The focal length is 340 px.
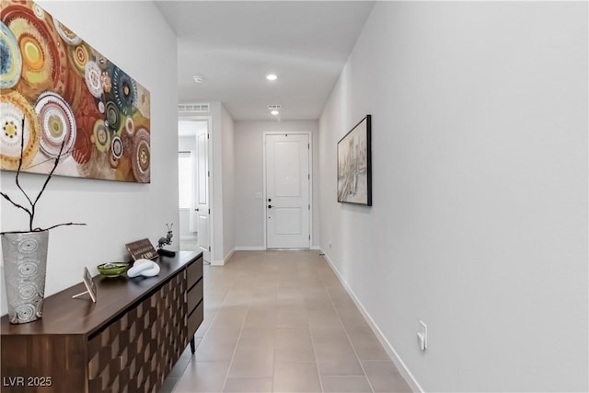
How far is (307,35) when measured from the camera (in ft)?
10.5

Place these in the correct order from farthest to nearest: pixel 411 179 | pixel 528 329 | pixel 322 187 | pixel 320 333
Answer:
pixel 322 187
pixel 320 333
pixel 411 179
pixel 528 329

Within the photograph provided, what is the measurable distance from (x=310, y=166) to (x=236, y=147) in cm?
156

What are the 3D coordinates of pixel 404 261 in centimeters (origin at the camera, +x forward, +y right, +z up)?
(207, 68, -40)

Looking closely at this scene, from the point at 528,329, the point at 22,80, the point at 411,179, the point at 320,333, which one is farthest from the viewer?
the point at 320,333

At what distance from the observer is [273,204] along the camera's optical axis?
695cm

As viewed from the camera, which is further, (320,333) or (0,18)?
(320,333)

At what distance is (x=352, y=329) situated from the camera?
2.87 meters

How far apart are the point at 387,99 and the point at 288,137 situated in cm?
466

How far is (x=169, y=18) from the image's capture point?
2.86 meters

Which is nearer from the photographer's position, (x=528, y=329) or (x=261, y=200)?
(x=528, y=329)

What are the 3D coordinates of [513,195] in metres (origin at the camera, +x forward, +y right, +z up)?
(1.07, 0.70, 0.00)

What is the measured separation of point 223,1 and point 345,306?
2.99 m

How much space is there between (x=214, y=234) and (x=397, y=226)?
3967mm

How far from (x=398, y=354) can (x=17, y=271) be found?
6.83 ft

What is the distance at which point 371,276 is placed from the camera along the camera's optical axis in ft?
9.46

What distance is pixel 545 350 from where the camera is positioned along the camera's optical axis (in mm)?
965

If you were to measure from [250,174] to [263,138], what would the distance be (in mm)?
783

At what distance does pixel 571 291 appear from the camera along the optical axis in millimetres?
868

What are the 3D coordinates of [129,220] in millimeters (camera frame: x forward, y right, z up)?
(2176, -1067, -155)

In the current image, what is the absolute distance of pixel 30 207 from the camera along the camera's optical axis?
4.40ft

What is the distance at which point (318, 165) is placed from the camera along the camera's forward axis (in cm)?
689

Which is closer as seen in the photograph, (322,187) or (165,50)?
(165,50)
